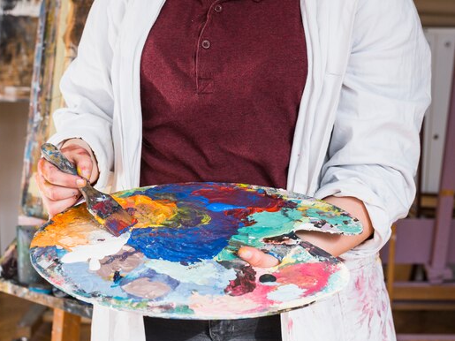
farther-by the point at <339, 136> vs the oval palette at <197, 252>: 0.2 m.
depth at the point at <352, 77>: 1.4 m.
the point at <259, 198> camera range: 1.3 m.
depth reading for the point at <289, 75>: 1.4 m.
